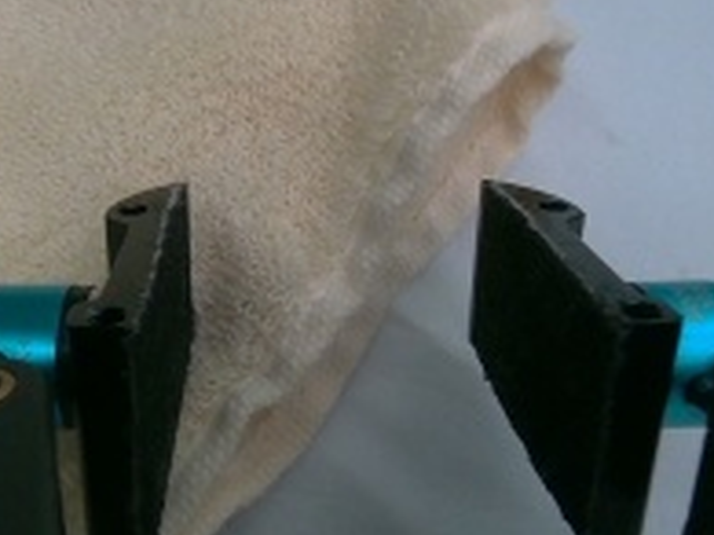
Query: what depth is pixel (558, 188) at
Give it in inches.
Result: 4.7 inches
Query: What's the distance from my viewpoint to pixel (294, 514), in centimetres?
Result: 10.2 centimetres
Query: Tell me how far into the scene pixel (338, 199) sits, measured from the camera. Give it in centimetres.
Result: 10.0 centimetres
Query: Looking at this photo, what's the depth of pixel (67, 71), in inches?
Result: 4.4 inches
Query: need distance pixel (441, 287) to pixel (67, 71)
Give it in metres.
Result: 0.062 metres
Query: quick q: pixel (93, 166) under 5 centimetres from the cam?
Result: nope
